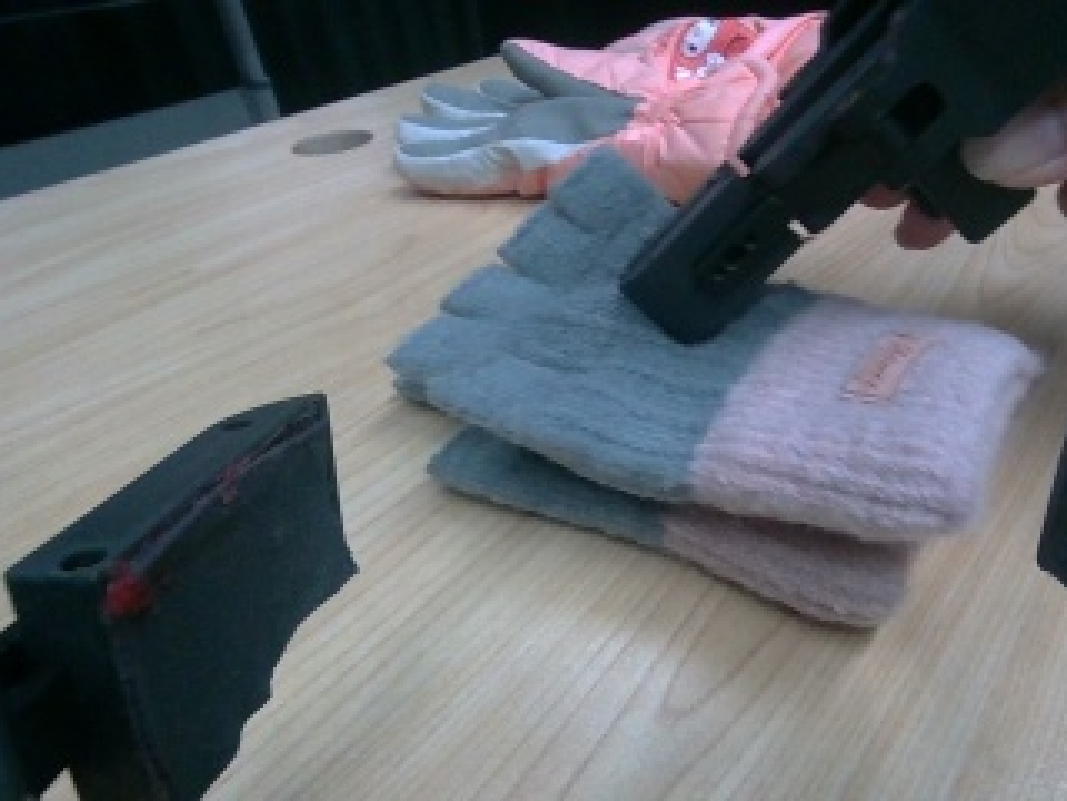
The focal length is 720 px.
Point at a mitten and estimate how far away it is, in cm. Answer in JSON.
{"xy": [828, 575], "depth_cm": 14.3}
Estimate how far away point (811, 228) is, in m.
0.157
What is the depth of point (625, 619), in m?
0.153
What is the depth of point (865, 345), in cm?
15.3
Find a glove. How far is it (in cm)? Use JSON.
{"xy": [665, 95], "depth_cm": 32.8}
